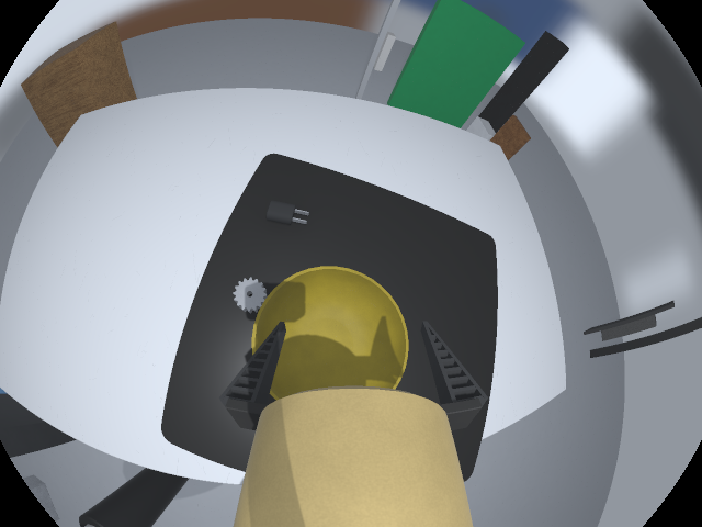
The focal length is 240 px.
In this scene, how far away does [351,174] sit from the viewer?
13.65 inches

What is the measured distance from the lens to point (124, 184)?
24.4 centimetres

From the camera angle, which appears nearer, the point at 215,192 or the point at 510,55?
the point at 215,192

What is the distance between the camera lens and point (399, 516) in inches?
1.36

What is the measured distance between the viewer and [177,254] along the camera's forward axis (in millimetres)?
241

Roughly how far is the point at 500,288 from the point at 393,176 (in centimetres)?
25.4

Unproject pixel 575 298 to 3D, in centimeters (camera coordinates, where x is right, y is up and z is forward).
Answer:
(221.2, -34.1, 167.4)

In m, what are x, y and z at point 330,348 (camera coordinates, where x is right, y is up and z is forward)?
(-0.022, -0.090, 0.249)

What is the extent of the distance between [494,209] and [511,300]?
182 mm

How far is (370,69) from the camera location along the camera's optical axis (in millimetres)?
1379

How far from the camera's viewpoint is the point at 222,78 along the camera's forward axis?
58.40 inches

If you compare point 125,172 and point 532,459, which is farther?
point 532,459

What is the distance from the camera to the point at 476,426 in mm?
256

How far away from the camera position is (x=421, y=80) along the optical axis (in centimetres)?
151.9

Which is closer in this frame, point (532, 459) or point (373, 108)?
point (373, 108)

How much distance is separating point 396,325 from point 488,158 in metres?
0.490

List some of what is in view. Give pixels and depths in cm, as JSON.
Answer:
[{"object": "bowl", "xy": [333, 332], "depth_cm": 25.6}, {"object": "gear", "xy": [247, 291], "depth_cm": 23.7}, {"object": "plug", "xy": [284, 213], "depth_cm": 27.6}]

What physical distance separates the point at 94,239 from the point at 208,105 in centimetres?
30.4
